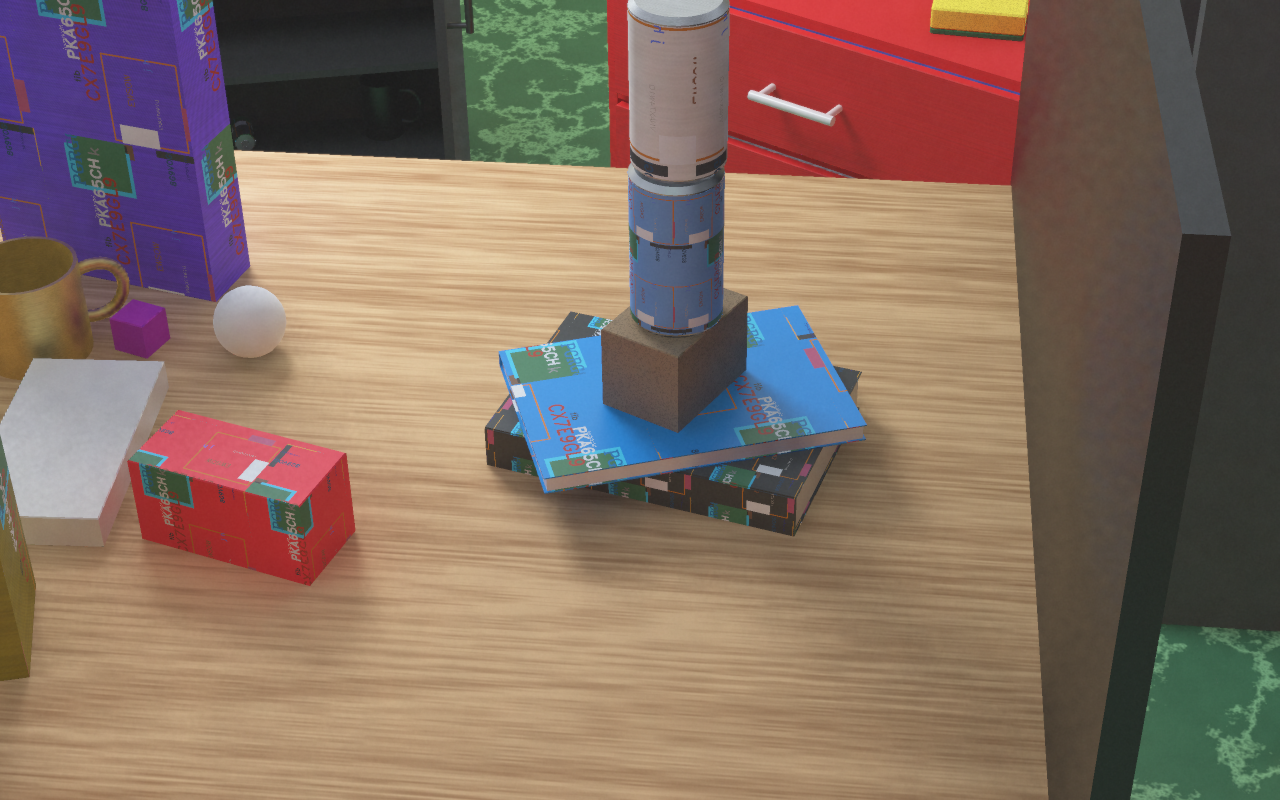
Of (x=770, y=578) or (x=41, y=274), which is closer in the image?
(x=770, y=578)

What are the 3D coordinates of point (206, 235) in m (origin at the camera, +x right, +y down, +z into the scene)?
(-0.348, -0.132, 1.693)

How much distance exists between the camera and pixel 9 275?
1676 millimetres

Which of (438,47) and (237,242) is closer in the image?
(237,242)

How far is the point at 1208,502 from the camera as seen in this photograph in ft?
7.680

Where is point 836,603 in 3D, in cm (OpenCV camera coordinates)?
(13.3, 13.7, 142.2)

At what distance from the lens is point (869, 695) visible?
4.430 ft

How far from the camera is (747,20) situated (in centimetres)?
230.4

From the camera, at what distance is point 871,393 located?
161.7 cm

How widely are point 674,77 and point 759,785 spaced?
1.484 ft

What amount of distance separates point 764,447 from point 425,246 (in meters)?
0.439

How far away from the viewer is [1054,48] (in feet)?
4.984

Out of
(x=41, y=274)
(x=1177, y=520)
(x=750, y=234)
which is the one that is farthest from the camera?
(x=750, y=234)

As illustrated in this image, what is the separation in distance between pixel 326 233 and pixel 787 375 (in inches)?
18.80

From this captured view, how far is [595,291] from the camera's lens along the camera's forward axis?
1.737 m

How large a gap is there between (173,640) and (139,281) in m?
0.445

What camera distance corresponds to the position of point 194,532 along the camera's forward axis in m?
1.458
